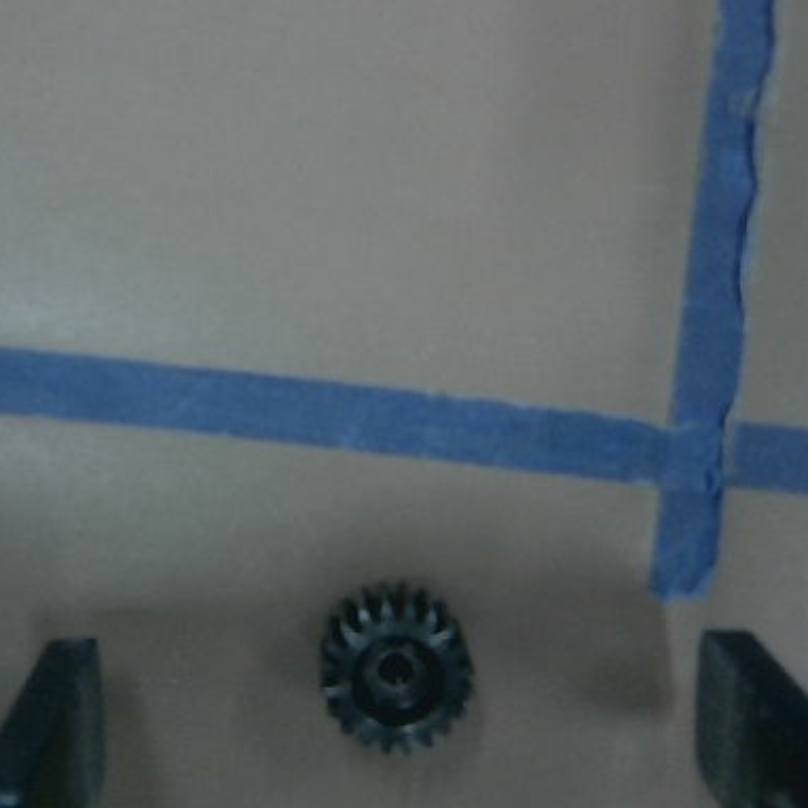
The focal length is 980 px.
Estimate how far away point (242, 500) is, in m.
0.149
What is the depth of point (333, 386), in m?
0.148
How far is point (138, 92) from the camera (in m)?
0.147
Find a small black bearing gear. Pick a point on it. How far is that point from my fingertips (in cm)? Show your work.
Where the fingertips would meet: at (392, 656), depth ≈ 16.0 cm
Small black bearing gear: at (392, 650), depth ≈ 14.4 cm
Ahead = object depth - fingertip depth = 14.4 - 16.0 = -1.6 cm
Right of the fingertips ≈ -0.1 cm
Down from the fingertips ≈ -0.7 cm
Distance = sqrt(ahead^2 + right^2 + down^2) = sqrt((-1.6)^2 + (-0.1)^2 + (-0.7)^2) = 1.7 cm
